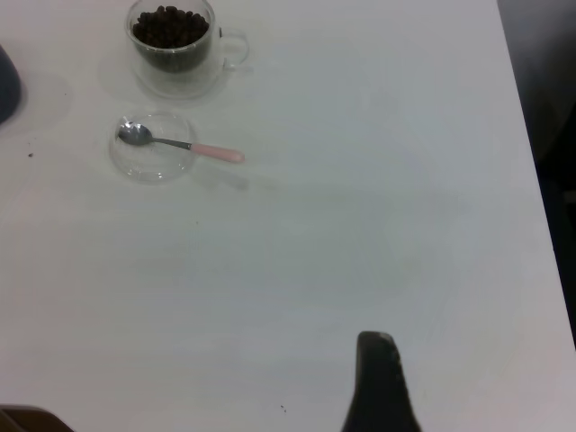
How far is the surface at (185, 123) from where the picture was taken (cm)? Approx. 57.6 centimetres.
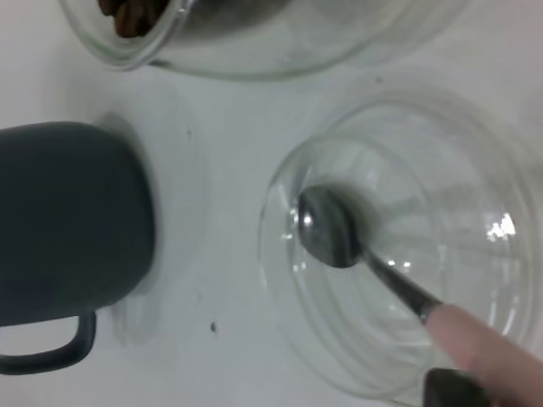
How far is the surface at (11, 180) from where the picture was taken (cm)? Approx. 28.6 centimetres.
